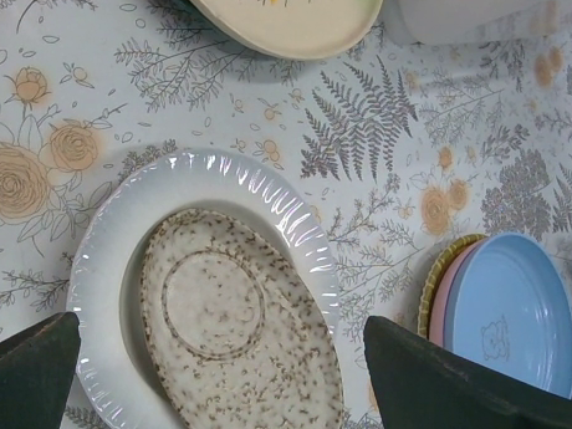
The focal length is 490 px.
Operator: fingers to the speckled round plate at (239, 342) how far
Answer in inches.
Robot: 5.9
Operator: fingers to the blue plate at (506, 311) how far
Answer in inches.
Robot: 16.0
